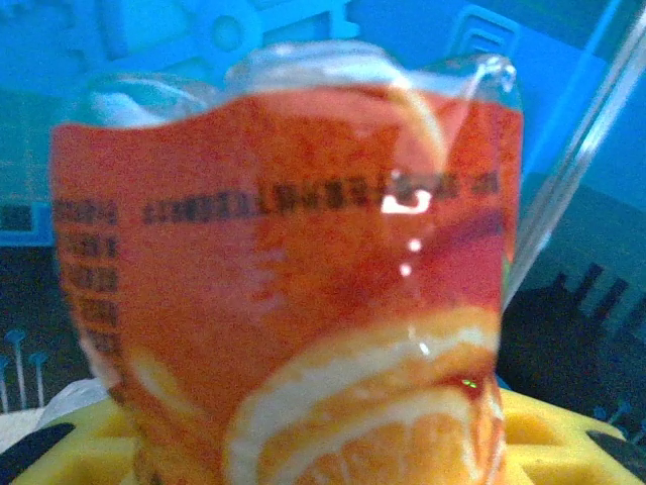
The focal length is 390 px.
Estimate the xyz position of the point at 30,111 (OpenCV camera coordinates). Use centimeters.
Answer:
(-26.4, -11.7, 35.1)

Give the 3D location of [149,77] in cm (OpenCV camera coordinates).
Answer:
(-16.7, -15.8, 37.6)

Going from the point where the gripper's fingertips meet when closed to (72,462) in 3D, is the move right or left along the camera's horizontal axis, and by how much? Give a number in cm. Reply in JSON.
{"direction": "left", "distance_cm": 3.7}

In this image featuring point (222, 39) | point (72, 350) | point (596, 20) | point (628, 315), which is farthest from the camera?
point (628, 315)

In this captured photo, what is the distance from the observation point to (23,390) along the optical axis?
0.487 meters

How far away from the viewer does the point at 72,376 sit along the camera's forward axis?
1.663 ft

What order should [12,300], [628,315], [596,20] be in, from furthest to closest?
[628,315]
[596,20]
[12,300]

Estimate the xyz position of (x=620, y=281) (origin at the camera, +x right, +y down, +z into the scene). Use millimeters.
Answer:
(479, 64, 626)

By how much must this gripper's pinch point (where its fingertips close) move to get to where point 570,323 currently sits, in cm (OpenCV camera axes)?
(44.1, 11.2, 60.1)

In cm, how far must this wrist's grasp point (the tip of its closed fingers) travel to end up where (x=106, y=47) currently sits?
38.6

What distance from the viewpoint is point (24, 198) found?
38.3cm

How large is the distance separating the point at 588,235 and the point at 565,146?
0.524ft

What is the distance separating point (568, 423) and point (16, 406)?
63.4cm

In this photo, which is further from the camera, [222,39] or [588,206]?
[588,206]

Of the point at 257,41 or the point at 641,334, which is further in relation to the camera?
the point at 641,334

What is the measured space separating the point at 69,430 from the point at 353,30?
1.519 ft

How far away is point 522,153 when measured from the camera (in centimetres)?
64.5

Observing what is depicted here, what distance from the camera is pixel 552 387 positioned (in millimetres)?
720

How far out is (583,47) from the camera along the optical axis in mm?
584

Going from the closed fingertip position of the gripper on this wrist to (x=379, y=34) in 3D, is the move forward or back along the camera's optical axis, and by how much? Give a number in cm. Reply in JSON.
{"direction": "forward", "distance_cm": 35.6}

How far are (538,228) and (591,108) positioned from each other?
0.717ft

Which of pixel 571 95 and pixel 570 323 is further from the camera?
pixel 570 323

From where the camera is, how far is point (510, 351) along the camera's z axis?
79.9 centimetres

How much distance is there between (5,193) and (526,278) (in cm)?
81.7

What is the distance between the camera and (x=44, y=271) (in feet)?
1.397

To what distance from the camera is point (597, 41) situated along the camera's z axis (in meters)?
0.588

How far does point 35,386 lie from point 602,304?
0.848 m
